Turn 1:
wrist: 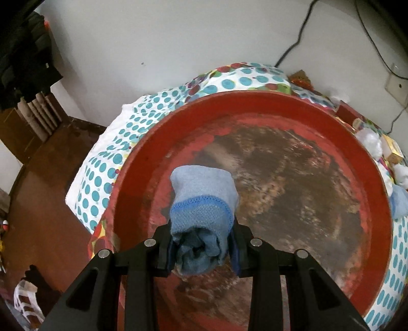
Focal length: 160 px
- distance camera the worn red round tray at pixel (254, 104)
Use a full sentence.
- The distance between the lens and the worn red round tray at pixel (254, 104) is 0.204m.
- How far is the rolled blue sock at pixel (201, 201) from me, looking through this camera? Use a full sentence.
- The distance between the lens and the rolled blue sock at pixel (201, 201) is 0.086m.
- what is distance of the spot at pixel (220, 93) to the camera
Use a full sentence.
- The distance from the camera to the spot at pixel (220, 93) is 0.190m.
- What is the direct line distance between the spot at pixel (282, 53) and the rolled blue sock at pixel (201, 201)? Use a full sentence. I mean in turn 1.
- Taking depth into account, the spot at pixel (282, 53) and the rolled blue sock at pixel (201, 201) are 0.379m apart.
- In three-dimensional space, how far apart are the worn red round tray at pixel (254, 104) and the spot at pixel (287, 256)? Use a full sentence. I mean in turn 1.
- The distance of the worn red round tray at pixel (254, 104) from the spot at pixel (287, 256) is about 0.200m.
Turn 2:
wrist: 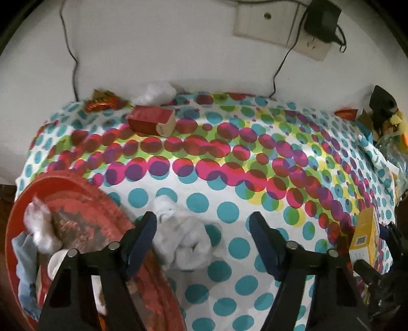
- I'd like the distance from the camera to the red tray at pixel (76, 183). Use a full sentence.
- Relative to the camera, the red tray at pixel (76, 183) sits at a depth of 0.130m.
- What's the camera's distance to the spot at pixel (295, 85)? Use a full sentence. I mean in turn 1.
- Along the camera's viewing axis, the spot at pixel (295, 85) is 0.271m out.
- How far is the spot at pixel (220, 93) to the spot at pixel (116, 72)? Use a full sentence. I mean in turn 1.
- A string stretched from the spot at pixel (220, 93) to the spot at pixel (116, 72) would measure 0.633m.
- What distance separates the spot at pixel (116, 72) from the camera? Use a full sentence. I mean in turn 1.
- From the lens, the spot at pixel (116, 72) is about 0.521m away.
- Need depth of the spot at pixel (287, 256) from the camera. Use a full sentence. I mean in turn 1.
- The distance from the camera to the spot at pixel (287, 256) is 0.068m.
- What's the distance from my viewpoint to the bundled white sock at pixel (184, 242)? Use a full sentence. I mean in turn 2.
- The z-distance from the camera to the bundled white sock at pixel (184, 242) is 0.126m.
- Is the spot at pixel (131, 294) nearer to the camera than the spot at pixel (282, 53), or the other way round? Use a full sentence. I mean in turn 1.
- Measured from the camera, the closer of the spot at pixel (282, 53) and the spot at pixel (131, 294) is the spot at pixel (131, 294).
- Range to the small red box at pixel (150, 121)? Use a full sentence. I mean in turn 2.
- The small red box at pixel (150, 121) appears at a camera distance of 0.182m.
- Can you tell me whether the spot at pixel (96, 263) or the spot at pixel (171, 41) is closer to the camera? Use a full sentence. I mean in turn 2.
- Between the spot at pixel (96, 263) and the spot at pixel (171, 41), the lens is nearest to the spot at pixel (96, 263).
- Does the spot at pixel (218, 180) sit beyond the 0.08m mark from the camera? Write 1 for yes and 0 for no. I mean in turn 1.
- 1
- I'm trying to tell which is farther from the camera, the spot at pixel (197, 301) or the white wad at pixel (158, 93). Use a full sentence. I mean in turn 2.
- When the spot at pixel (197, 301) and the white wad at pixel (158, 93) are compared by camera distance, the farther is the white wad at pixel (158, 93).
